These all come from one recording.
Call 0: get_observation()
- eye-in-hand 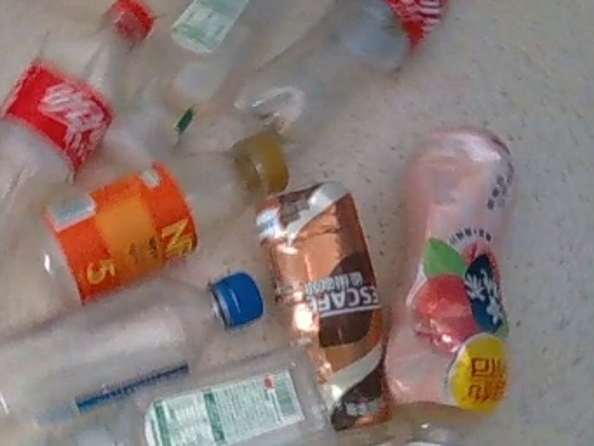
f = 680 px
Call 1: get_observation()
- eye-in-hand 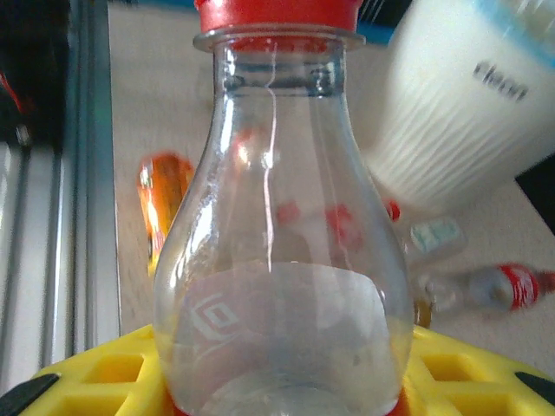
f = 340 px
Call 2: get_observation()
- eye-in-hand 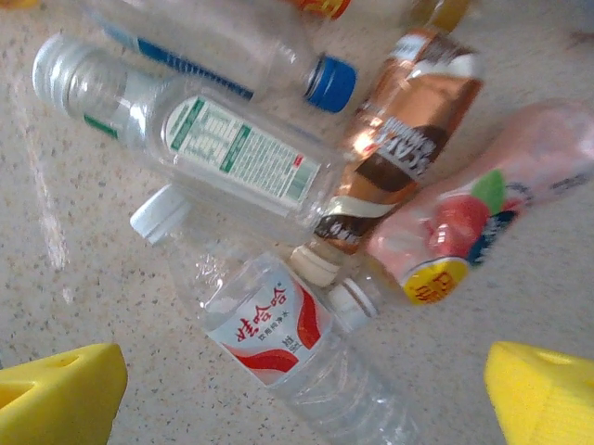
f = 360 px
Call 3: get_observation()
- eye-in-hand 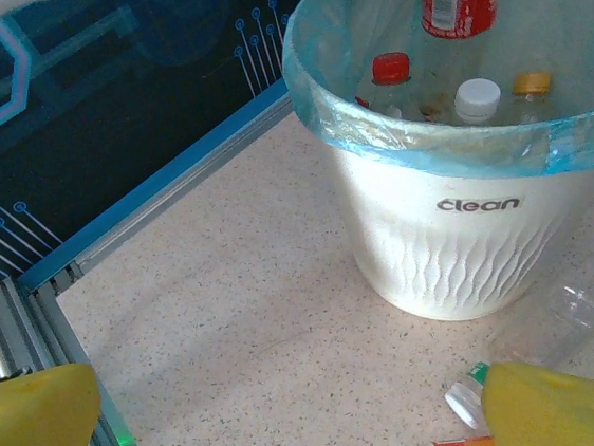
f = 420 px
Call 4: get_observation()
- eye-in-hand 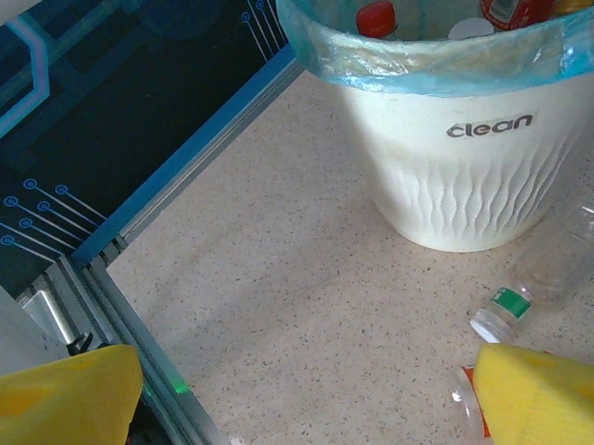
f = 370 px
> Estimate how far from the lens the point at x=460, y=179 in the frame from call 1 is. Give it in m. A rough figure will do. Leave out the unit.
0.40
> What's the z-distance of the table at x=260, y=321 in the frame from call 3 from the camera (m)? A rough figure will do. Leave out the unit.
0.50
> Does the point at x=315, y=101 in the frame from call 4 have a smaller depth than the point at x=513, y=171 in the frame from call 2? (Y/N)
N
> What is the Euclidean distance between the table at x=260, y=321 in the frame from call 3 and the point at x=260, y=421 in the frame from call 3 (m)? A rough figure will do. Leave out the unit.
0.11
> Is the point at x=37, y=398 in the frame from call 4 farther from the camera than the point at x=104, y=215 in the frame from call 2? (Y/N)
N
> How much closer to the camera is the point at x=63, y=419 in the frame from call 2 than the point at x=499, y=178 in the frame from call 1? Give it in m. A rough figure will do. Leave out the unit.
0.33
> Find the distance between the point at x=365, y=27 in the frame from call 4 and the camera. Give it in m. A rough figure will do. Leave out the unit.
0.30
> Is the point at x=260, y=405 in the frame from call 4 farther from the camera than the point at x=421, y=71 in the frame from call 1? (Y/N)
Y
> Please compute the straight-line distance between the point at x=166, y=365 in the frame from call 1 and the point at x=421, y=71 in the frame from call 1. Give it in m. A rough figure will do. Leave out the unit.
0.37
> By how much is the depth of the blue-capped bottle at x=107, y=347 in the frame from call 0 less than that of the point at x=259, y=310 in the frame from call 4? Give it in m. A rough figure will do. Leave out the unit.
0.13
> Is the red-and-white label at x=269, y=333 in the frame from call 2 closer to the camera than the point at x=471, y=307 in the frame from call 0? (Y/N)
Y
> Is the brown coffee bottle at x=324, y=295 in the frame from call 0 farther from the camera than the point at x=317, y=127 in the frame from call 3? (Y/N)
Y
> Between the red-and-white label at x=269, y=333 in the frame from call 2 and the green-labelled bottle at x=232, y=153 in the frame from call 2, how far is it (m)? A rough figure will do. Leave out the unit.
0.10
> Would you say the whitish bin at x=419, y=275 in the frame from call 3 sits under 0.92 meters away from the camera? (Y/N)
Y
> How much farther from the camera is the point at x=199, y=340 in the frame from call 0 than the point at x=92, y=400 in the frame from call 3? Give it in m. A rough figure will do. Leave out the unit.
0.28
